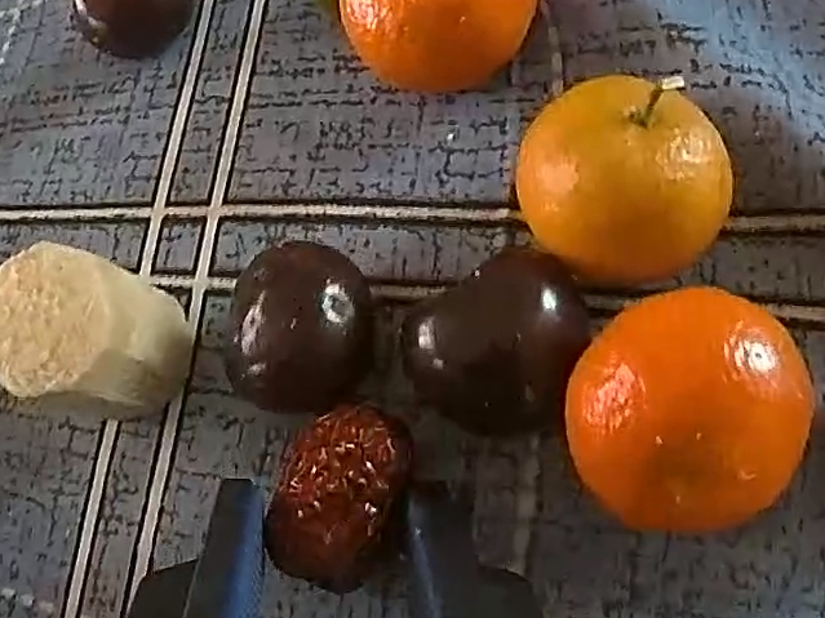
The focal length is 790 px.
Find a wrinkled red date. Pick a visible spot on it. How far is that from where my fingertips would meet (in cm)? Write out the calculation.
Where the fingertips would meet: pixel (329, 514), depth ≈ 12.9 cm
Wrinkled red date: pixel (342, 487), depth ≈ 11.6 cm
Forward = object depth - fingertip depth = 11.6 - 12.9 = -1.3 cm
Right of the fingertips ≈ 0.2 cm
Down from the fingertips ≈ -0.8 cm
Distance = √(forward² + right² + down²) = √((-1.3)² + 0.2² + (-0.8)²) = 1.5 cm
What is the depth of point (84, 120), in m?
0.19
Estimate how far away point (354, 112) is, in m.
0.16
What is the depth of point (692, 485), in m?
0.09
